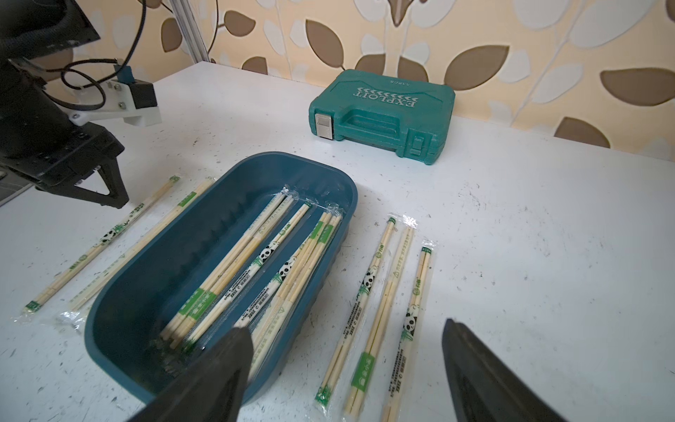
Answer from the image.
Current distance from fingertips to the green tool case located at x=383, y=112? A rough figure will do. 393 mm
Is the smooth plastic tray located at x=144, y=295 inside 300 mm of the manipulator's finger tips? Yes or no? yes
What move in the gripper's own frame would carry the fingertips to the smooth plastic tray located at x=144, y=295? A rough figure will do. left: 194 mm, down: 86 mm, forward: 106 mm
